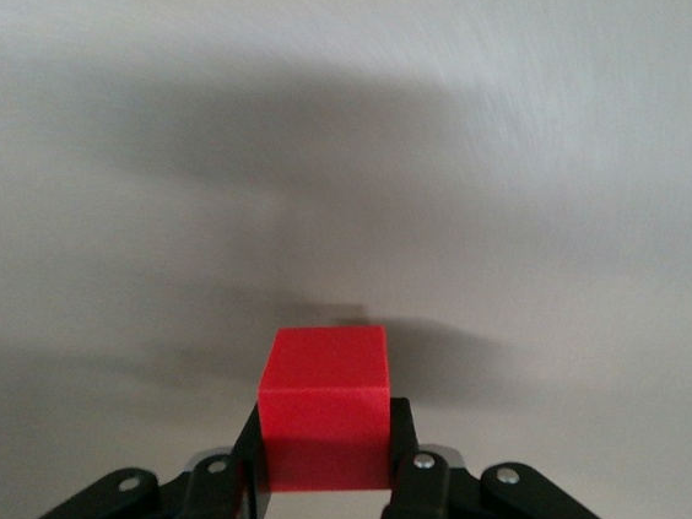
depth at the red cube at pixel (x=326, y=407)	12.4 cm
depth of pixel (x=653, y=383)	16.5 cm
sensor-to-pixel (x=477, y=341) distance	16.6 cm
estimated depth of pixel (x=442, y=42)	13.8 cm
